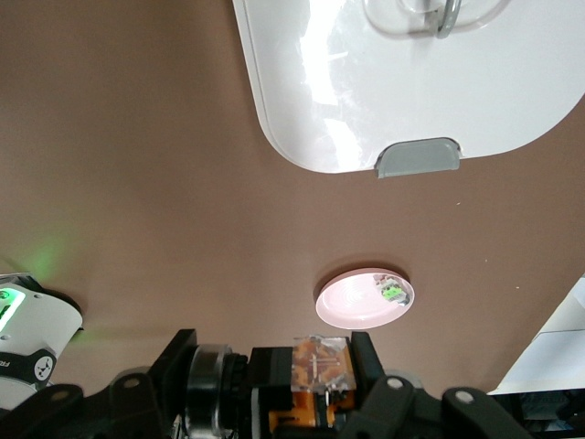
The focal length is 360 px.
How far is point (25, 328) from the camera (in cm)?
56.8
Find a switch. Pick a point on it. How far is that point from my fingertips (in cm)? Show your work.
Where the fingertips would meet: pixel (273, 357), depth ≈ 16.4 cm
Switch: pixel (322, 358), depth ≈ 13.4 cm
Forward = object depth - fingertip depth = 13.4 - 16.4 = -3.0 cm
Right of the fingertips ≈ 2.0 cm
Down from the fingertips ≈ -1.1 cm
Straight-line distance = √(forward² + right² + down²) = √((-3.0)² + 2.0² + (-1.1)²) = 3.8 cm
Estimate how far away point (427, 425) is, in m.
0.102
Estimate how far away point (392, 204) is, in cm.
51.5
